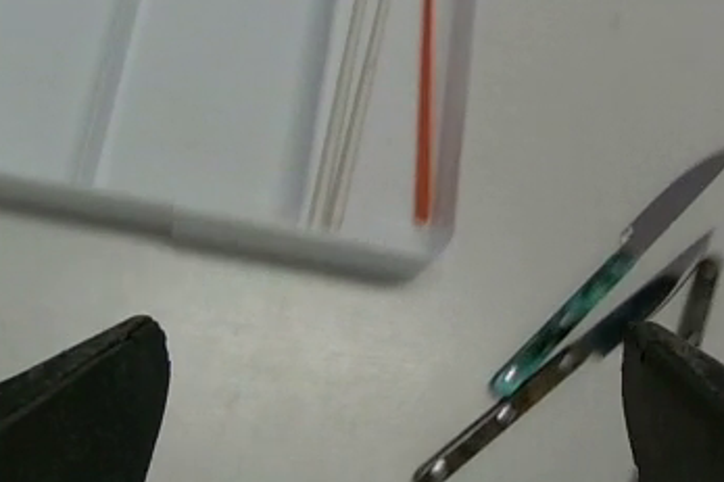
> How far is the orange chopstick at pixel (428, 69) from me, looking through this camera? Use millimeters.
From the viewpoint of this photo, the orange chopstick at pixel (428, 69) is 472 mm away.
